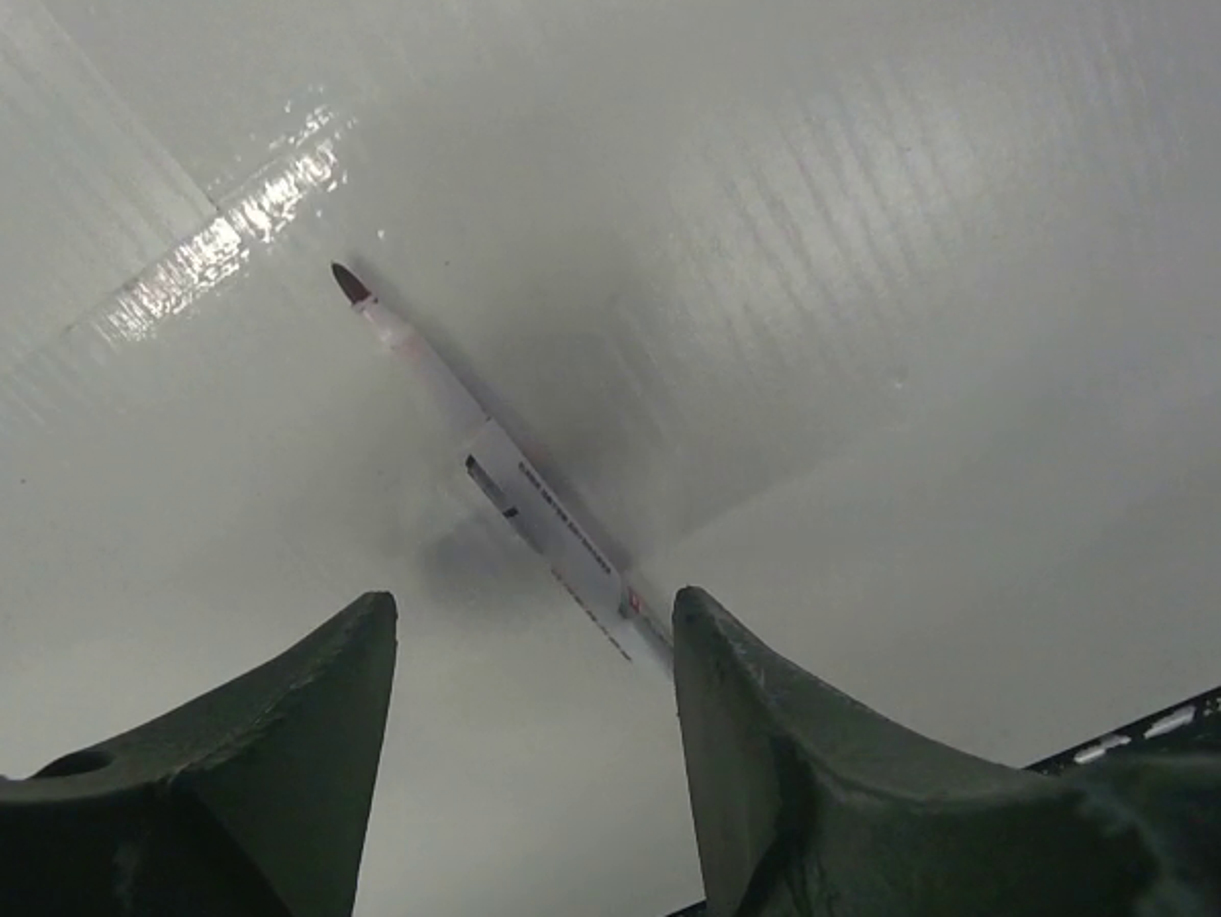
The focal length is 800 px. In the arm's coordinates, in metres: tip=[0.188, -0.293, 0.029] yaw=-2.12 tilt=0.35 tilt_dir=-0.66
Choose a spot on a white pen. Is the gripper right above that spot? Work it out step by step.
White pen: at (493, 458)
Going straight down, the gripper lands at: (534, 560)
Error right in the picture ≈ -0.007 m
Error up in the picture ≈ 0.025 m
Picture right, in the arm's axes = (cos(yaw), sin(yaw)) = (cos(-2.12), sin(-2.12)) = (-0.522, -0.853)
Picture up, in the arm's axes = (-sin(yaw), cos(yaw)) = (0.853, -0.522)
Move = error right × picture right + error up × picture up = -0.007 × (-0.522, -0.853) + 0.025 × (0.853, -0.522) = (0.025, -0.007) m
Goal = tip + move = (0.188, -0.293) + (0.025, -0.007) = (0.213, -0.300) m
Distance to move = √(0.025² + (-0.007)²) = 0.026 m
Lined up (within 0.02 m)? 0.026 ≥ 0.02, so no
